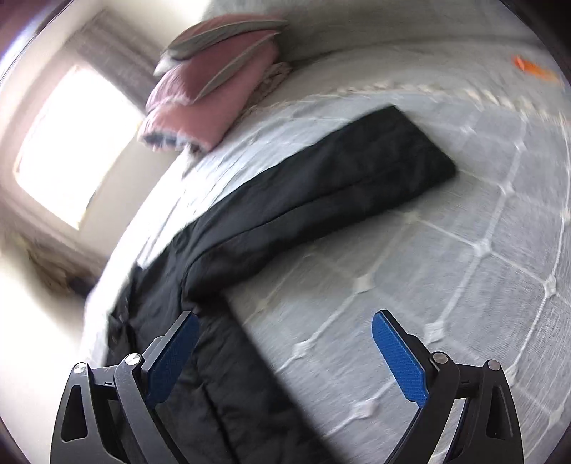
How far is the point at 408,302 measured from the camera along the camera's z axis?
0.437 feet

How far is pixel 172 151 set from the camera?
6.241 feet

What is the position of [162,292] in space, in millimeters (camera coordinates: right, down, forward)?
(-198, 67, 308)

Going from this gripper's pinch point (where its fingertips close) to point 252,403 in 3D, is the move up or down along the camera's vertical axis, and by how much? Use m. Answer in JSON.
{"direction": "down", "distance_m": 0.084}

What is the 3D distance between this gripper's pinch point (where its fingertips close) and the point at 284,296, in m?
0.069

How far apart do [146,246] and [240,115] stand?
0.548 m

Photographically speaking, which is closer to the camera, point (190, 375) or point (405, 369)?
point (405, 369)

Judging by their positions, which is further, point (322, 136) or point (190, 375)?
point (322, 136)

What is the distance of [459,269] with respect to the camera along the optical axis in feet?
0.390

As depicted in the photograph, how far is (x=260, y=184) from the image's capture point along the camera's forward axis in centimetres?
28.4

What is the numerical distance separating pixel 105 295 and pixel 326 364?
1.122 m

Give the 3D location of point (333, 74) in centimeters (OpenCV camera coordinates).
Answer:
(11.9, -44.7, 41.7)

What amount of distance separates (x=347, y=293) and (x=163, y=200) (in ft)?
2.661

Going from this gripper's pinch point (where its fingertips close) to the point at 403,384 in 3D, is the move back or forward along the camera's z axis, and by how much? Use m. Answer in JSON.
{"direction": "back", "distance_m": 0.062}

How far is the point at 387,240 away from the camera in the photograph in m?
0.165

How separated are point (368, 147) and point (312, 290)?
159 mm

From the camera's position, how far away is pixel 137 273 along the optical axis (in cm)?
42.7

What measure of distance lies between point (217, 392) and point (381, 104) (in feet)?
1.356

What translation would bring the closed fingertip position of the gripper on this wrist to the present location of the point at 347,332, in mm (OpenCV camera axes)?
(43, 24, 19)

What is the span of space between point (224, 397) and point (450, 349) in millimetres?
179

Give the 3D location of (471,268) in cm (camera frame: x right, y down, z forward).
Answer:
(12.9, 1.2, 11.3)

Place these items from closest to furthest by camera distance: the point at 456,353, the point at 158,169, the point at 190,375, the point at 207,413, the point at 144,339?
the point at 456,353 → the point at 207,413 → the point at 190,375 → the point at 144,339 → the point at 158,169

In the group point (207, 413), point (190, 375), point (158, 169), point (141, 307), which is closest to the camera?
point (207, 413)

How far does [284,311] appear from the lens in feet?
0.622

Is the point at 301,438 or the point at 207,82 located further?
the point at 207,82

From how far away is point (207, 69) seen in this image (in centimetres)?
45.4

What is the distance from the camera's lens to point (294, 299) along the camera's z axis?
190 millimetres
